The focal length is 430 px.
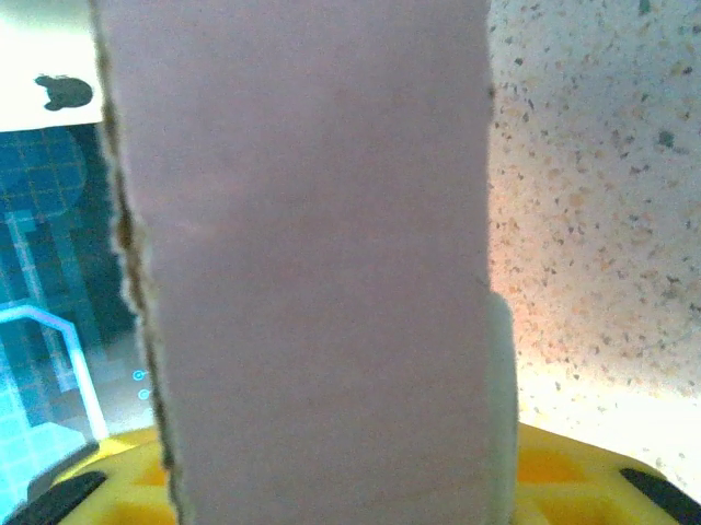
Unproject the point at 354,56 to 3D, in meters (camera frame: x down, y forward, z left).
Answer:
(-0.023, 0.046, 0.000)

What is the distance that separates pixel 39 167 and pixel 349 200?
80.5 centimetres

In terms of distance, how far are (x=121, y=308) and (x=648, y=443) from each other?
2.565ft

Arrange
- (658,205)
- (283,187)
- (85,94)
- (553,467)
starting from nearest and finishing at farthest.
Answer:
(283,187)
(553,467)
(658,205)
(85,94)

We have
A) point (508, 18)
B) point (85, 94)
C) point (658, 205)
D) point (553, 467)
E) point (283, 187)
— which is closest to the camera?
point (283, 187)

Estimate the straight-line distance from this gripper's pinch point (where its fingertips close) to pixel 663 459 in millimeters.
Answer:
93

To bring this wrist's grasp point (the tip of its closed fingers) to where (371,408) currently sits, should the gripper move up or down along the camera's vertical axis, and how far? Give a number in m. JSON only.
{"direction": "up", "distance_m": 0.018}

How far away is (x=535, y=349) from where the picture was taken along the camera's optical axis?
0.15m

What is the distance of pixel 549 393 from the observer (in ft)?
0.49

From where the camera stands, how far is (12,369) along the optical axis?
0.66 meters

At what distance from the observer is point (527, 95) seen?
0.13 metres

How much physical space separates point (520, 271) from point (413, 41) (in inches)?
4.53

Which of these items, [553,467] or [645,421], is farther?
[645,421]

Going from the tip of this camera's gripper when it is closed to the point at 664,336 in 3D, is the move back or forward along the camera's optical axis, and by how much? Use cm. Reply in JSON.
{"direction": "forward", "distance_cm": 1.9}

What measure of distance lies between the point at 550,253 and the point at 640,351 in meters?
0.04

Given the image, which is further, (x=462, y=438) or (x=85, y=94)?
(x=85, y=94)

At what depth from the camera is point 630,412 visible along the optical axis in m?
0.12

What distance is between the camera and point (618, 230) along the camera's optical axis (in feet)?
0.38

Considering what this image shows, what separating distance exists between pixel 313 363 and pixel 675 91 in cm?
10.5

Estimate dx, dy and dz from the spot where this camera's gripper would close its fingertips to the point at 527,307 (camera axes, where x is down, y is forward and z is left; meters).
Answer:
(-0.020, 0.055, -0.059)

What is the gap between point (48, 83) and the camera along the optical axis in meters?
0.34

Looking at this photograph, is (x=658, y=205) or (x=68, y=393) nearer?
(x=658, y=205)

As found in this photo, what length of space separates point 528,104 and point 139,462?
0.13m

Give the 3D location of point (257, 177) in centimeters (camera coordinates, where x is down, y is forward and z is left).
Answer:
(-1.0, 4.6, 1.0)

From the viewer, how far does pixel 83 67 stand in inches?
13.24

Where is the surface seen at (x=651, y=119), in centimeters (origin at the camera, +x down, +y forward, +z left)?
(-3.6, 10.2, -7.2)

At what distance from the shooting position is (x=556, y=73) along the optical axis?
0.12 metres
